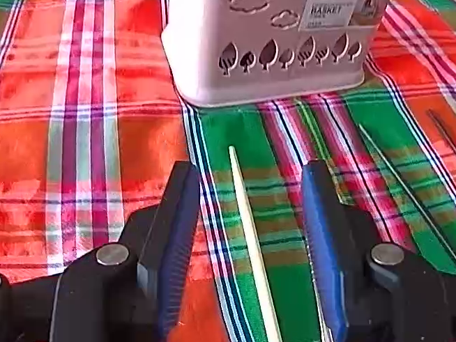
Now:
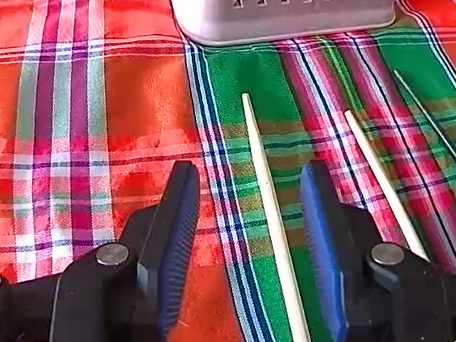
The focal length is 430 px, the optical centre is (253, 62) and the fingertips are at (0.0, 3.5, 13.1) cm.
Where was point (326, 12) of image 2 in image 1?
[301, 77]
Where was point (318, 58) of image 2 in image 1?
[294, 117]
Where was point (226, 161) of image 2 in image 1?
[216, 200]
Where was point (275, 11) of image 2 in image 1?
[257, 78]
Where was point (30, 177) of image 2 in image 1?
[59, 210]
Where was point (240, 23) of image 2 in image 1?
[228, 89]
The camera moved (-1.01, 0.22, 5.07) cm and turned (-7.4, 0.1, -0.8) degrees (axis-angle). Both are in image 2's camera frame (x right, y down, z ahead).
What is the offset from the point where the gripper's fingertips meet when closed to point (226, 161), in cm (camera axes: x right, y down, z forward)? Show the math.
Match in image 1: (216, 200)
Lens distortion: too large to triangulate
Estimated depth ≈ 18.6 cm
Right of the camera = (x - centre x) * depth / focal length = (226 - 253) * 18.6 / 430 = -1.2 cm
Down from the camera = (y - centre y) * depth / focal length = (161 - 62) * 18.6 / 430 = 4.3 cm
From the fingertips = (right, down, depth) - fingertips = (-1.2, 4.3, 18.6) - (0.0, 3.5, 13.1) = (-1.2, 0.8, 5.5) cm
Between the fingers? no
